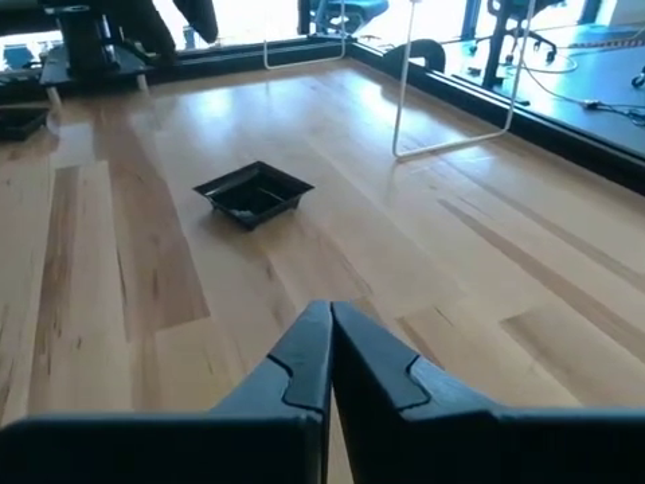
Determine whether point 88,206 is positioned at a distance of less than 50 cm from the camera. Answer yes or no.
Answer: yes
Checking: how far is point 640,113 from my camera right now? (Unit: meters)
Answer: 2.760 m
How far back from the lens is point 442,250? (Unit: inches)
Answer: 11.0 in
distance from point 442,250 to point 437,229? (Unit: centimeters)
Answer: 2.3 cm
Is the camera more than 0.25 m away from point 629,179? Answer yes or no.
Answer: yes
